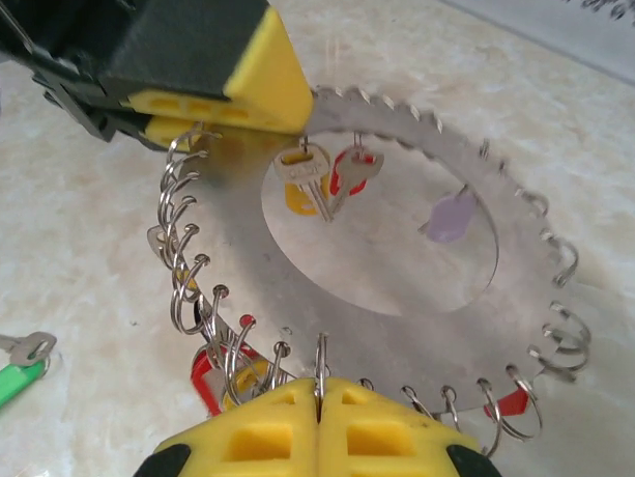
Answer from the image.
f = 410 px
Guess how far the point at 386,19 is from the lens. (Unit: m)
0.537

Nearer to camera: the point at 526,25, or the point at 298,349?
point at 298,349

I'm trying to figure out if the point at 576,39 or the point at 345,308 is closer to the camera. Which?
point at 345,308

Checking: how far is the point at 299,313 from my camera right now, in m?
0.115

The point at 555,187 is less than 0.6 metres from camera, true?
Yep

In the actual world, the point at 576,39 is how far from the point at 386,19, in m?
0.228

